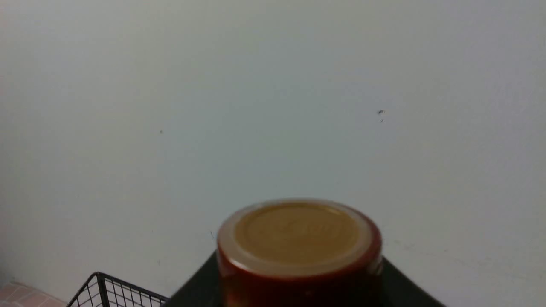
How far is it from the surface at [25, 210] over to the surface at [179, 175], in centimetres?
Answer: My estimate is 40.1 centimetres.
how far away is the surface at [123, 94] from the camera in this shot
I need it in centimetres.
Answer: About 47.4 centimetres from the camera.
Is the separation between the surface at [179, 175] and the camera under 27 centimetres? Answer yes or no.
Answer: No.
